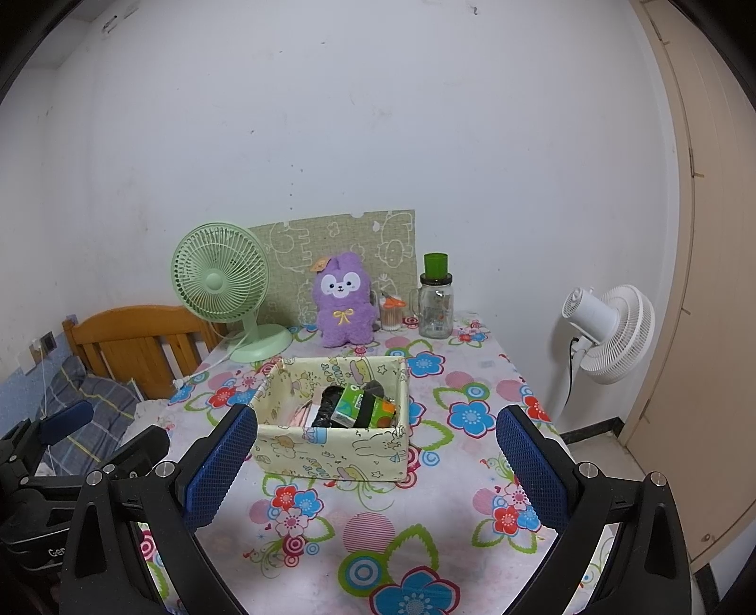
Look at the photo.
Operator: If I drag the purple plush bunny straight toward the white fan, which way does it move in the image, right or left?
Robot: right
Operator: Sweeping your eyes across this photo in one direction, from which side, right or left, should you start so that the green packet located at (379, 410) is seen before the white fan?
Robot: left
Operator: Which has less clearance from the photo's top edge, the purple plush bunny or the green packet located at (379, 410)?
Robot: the purple plush bunny
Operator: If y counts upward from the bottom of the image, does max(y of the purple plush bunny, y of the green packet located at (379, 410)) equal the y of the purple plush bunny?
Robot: yes
